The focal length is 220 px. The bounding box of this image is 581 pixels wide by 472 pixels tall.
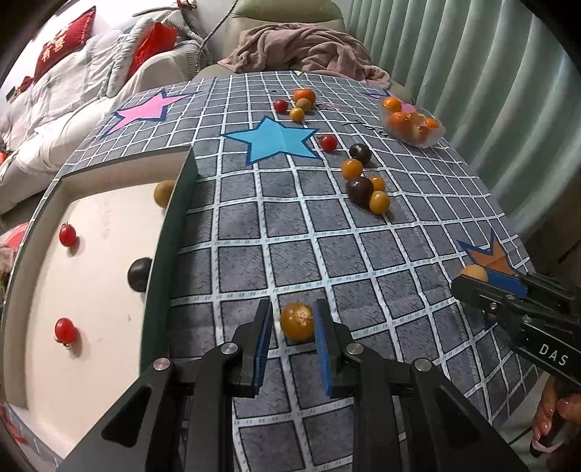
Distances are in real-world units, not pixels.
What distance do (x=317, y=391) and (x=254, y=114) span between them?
1.180ft

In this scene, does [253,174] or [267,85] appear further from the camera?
[267,85]

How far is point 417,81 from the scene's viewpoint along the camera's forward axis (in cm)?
70.2

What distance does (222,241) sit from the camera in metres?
0.169

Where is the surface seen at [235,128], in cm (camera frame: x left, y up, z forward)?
(7.9, 16.6, 27.2)

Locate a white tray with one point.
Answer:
[90,290]

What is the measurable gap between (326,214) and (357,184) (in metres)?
0.042

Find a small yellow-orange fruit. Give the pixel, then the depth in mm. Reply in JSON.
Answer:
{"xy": [296, 321], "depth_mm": 124}

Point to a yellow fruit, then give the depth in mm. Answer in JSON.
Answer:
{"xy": [163, 192], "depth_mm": 164}

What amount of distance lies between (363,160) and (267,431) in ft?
0.893

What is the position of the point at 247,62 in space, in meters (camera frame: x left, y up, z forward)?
(0.177, 0.713, 0.630)

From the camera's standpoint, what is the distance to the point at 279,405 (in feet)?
0.364

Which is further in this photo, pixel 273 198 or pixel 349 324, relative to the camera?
pixel 273 198

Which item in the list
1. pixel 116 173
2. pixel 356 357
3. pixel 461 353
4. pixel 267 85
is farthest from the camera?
pixel 267 85

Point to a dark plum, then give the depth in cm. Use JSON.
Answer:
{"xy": [139, 274], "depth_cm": 12.3}

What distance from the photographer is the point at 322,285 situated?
6.23 inches

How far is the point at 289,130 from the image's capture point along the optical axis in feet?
0.911

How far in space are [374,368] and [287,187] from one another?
0.178m

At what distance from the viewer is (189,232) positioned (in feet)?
0.559

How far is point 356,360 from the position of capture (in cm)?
7.2

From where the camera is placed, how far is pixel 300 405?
0.112 m
